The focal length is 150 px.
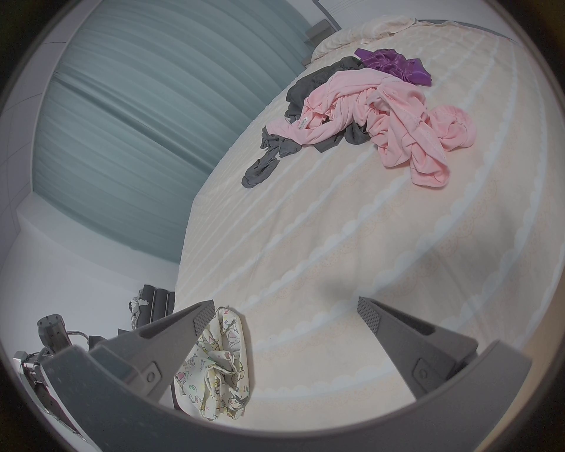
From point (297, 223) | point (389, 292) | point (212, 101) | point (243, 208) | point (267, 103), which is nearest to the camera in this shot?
point (389, 292)

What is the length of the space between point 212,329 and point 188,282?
384mm

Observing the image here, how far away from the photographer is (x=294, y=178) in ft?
1.052

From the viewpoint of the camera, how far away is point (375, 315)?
0.065 m

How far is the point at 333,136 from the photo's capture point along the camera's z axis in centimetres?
26.7

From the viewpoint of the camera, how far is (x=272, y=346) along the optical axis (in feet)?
0.614

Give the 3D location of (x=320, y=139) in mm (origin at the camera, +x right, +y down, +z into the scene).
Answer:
(82, -182, 286)

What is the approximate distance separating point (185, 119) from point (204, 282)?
141.6 centimetres

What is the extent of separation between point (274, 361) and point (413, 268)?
0.213 meters

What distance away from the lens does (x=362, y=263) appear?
6.30 inches

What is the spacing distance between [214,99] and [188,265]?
135.1 centimetres

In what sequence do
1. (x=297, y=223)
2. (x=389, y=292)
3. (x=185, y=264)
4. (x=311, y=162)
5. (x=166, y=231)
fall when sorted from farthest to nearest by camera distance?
(x=166, y=231)
(x=185, y=264)
(x=311, y=162)
(x=297, y=223)
(x=389, y=292)

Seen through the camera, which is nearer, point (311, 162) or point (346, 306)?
point (346, 306)

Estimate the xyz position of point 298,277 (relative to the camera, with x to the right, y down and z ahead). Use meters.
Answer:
(0.024, 0.073, 0.213)

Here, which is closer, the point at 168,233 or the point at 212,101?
the point at 212,101

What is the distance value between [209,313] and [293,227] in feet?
0.652

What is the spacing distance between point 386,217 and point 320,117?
0.854 feet

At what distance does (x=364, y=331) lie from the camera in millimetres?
126

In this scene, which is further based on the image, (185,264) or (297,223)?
(185,264)

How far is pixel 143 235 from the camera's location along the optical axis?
5.192ft

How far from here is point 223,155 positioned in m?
1.359

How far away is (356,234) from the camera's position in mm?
179

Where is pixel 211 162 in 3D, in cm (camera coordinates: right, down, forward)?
(-69.8, -64.1, 136.4)
